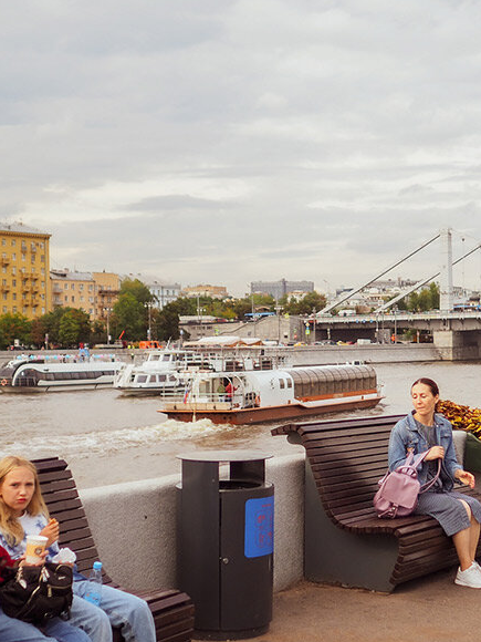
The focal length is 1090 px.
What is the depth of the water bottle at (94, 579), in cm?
384.7
